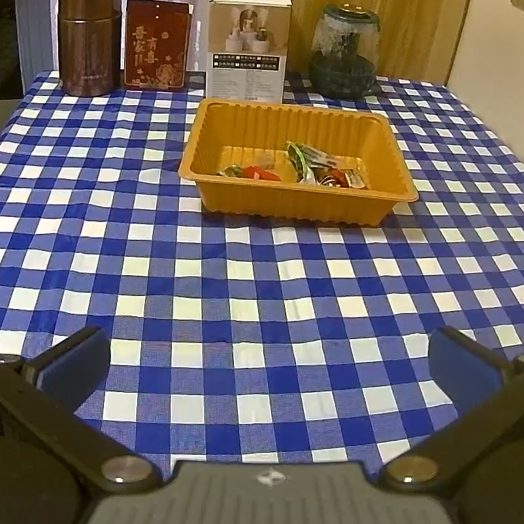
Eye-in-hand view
Which border of the frame, left or right, lies nearest the brown canister? left
Moving sideways, through which edge could the brown canister leave the frame after the shorter trip: left or right? left
